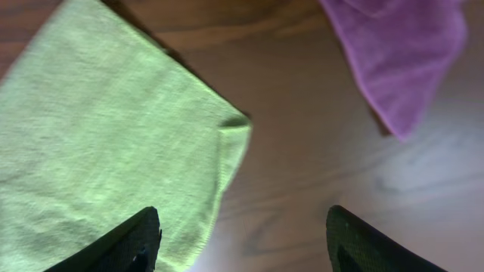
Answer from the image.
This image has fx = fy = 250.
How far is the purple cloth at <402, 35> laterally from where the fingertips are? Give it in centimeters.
16.3 centimeters right
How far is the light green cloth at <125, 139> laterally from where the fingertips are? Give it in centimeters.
10.1 centimeters left
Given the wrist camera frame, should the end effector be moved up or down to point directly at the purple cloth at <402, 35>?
Up
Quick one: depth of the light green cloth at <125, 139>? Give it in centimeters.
21.4 centimeters
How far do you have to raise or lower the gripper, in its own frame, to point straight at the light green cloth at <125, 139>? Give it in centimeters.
2.1 centimeters down
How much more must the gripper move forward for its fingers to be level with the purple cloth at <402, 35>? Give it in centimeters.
19.4 centimeters
